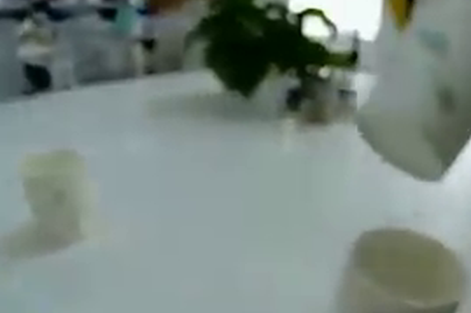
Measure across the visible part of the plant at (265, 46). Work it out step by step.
Actual span ~ 31.1 cm
Opposite edges: (201, 21), (323, 69)
Apparent span = sqrt((323 - 201)**2 + (69 - 21)**2) = 131 px
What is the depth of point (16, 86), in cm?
96.4
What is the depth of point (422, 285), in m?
0.18
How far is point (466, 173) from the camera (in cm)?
64.0
